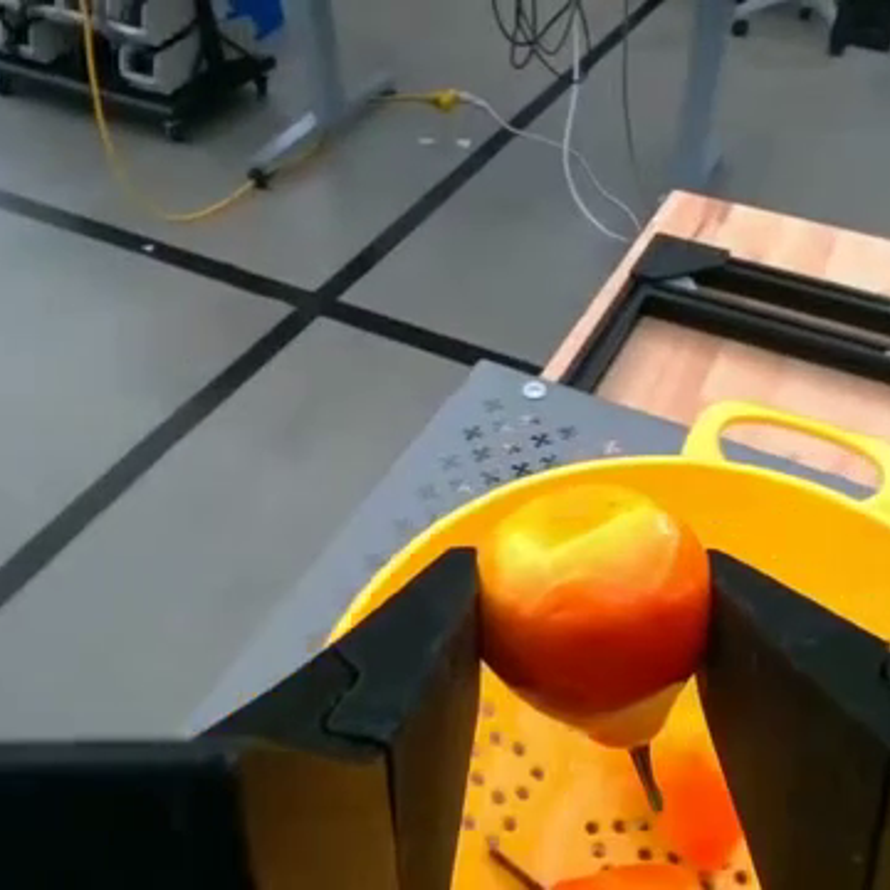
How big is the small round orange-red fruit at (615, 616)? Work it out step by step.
Actual size ≈ 2.8 cm
Edges: (485, 539), (696, 664)
Size in pixels = √((696 − 485)² + (664 − 539)²) = 245 px
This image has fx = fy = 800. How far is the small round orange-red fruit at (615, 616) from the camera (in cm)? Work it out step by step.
Depth = focal length × actual size ÷ size in pixels = 800 × 2.8 ÷ 245 = 9.1 cm
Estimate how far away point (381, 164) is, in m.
2.468
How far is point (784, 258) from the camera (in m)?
0.641
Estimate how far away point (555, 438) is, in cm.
28.9
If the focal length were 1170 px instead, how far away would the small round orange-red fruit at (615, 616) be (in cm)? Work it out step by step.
Depth = focal length × actual size ÷ size in pixels = 1170 × 2.8 ÷ 245 = 13.4 cm
